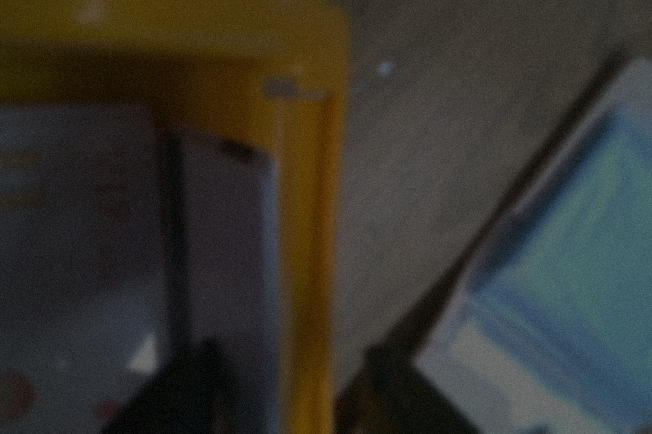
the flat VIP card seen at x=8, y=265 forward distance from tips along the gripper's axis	0.012m.
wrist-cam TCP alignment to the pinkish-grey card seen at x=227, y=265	Left by 0.011m; up by 0.022m.
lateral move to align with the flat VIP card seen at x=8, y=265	Left by 0.053m.
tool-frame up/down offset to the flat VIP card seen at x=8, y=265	Up by 0.016m.
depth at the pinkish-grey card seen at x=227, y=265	0.090m.
